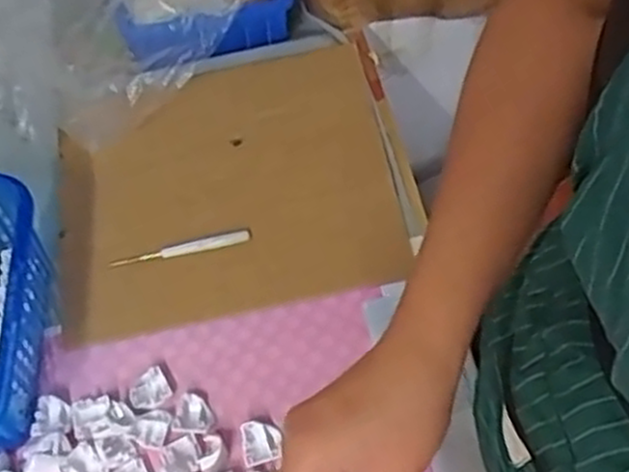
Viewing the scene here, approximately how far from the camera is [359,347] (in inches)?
26.44

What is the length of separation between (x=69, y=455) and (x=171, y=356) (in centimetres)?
10.8

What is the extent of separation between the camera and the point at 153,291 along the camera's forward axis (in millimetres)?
716

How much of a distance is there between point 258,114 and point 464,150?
0.401 metres

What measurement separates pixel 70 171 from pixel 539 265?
1.648 ft

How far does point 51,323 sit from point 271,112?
283 millimetres

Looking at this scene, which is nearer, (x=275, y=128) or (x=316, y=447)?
(x=316, y=447)

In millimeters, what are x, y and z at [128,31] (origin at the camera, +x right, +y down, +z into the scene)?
(-182, -201, 757)

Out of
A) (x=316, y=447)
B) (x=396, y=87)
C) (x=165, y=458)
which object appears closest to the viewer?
(x=316, y=447)

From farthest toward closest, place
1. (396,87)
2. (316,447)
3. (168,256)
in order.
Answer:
(396,87), (168,256), (316,447)

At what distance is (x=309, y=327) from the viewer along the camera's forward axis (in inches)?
26.49

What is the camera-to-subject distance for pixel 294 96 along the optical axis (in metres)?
0.770

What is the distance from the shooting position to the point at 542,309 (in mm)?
461

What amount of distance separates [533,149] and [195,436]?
0.372 meters

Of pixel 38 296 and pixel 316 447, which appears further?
pixel 38 296

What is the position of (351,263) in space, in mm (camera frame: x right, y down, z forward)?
(36, 26, 748)

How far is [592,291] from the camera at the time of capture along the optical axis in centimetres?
35.3

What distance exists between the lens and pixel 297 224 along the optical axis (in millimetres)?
730

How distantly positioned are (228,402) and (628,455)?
0.353m

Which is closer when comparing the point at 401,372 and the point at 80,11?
the point at 401,372

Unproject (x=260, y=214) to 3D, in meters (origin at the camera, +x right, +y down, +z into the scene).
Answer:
(-0.050, -0.020, 0.724)

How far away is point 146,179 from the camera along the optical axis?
2.417 ft

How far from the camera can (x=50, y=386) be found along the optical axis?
0.680m
